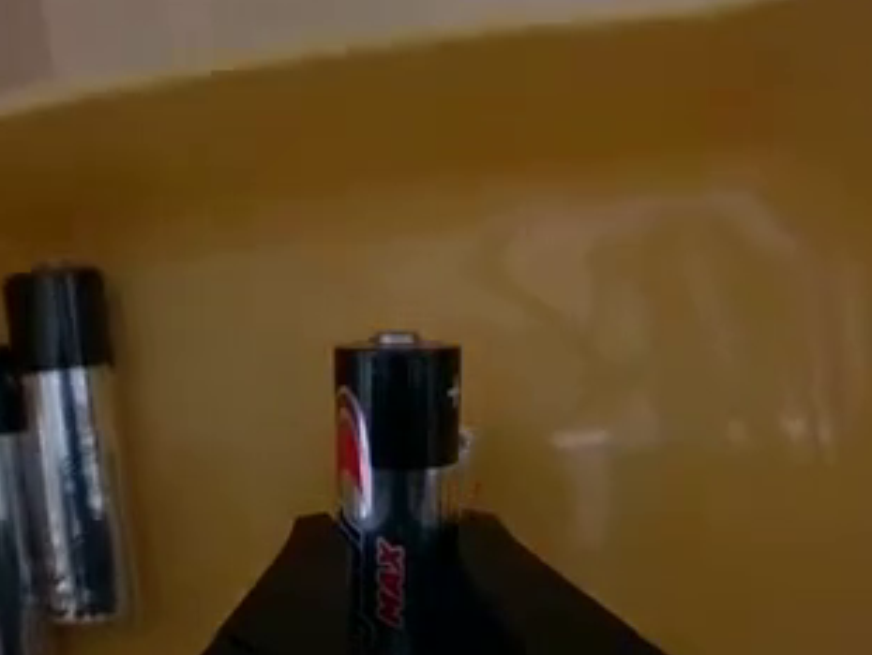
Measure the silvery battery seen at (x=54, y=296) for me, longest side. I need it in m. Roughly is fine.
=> 0.05
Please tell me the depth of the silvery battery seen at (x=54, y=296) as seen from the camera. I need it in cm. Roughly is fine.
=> 13
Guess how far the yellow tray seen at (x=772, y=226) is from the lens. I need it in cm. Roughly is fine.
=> 12
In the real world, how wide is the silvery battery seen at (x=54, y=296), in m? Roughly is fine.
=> 0.01
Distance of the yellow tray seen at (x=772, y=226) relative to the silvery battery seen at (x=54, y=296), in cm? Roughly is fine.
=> 10
